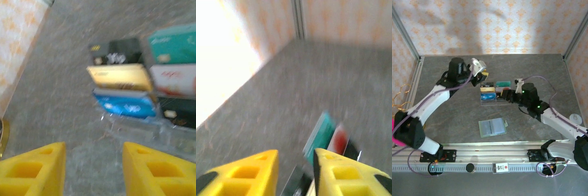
Measured from the fingertips, the black card at [118, 51] is 165 mm away.
Seen from the gripper's frame, the fingertips reach the teal card at [195, 41] by moving 92 mm to the right, 33 mm up and 96 mm forward.
The distance from the fingertips to the blue card at [125, 104] is 157 mm.
